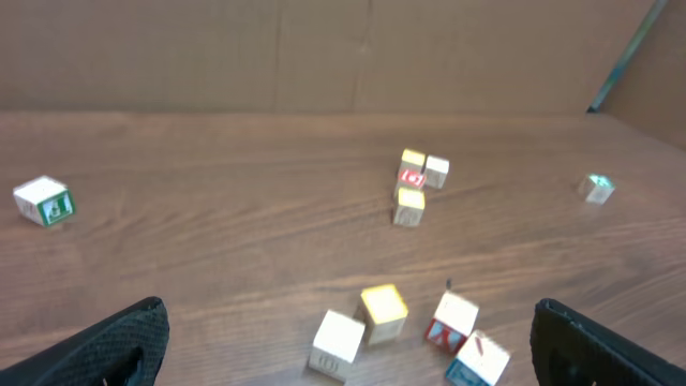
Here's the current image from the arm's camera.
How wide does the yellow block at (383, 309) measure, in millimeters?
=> About 36 mm, judging by the image.
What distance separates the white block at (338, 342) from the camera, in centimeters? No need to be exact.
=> Its depth is about 25 cm.
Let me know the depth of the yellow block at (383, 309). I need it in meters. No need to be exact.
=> Approximately 0.28 m.
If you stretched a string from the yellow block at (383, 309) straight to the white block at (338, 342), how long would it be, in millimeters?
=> Roughly 48 mm.
